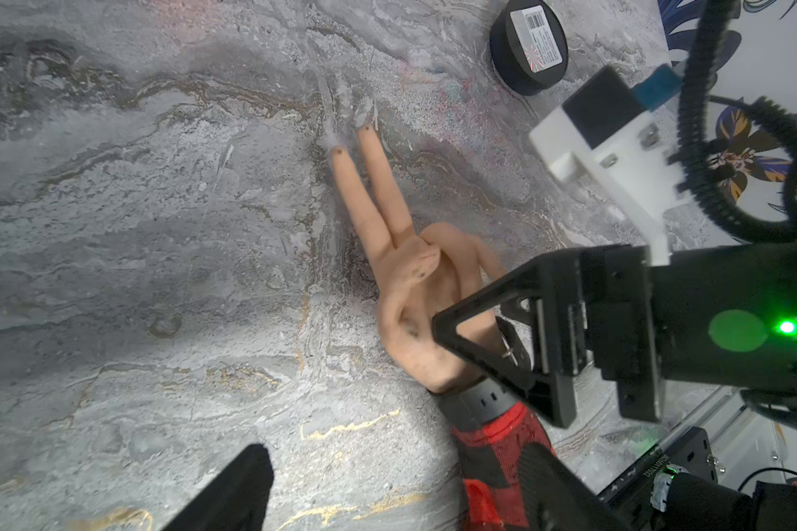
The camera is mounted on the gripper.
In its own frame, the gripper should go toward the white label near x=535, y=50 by 129 mm to the right and 127 mm up.
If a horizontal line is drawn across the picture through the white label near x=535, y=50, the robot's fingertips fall below it.
